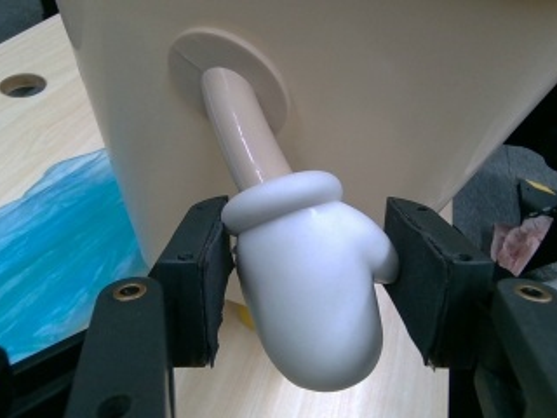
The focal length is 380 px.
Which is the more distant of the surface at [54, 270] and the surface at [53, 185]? The surface at [53, 185] is the more distant one.
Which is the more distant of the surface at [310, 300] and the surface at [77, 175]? The surface at [77, 175] is the more distant one.
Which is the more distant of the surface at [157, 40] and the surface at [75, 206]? The surface at [75, 206] is the more distant one.
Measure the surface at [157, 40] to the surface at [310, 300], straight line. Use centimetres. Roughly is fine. Roughly 9cm in a straight line.
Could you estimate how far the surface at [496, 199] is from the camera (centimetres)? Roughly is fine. Roughly 138cm from the viewpoint.
